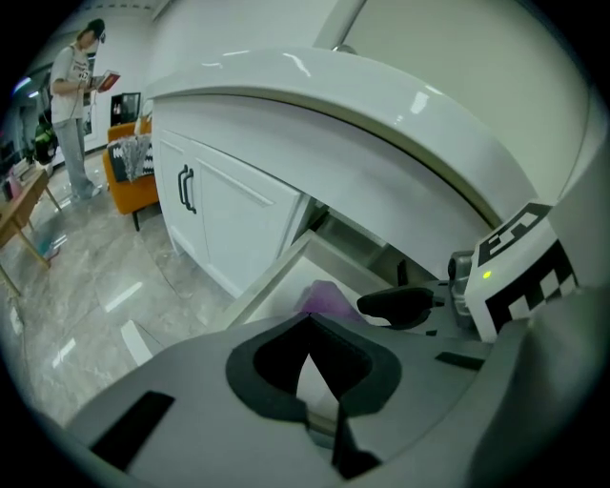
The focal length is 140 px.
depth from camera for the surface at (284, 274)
22.6 cm.
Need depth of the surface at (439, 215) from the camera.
11.4 cm.
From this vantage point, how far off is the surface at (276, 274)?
17.8 cm.
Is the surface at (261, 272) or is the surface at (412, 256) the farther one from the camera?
The surface at (261, 272).
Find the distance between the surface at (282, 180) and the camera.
18.4 cm.
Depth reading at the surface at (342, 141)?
12.6 cm.
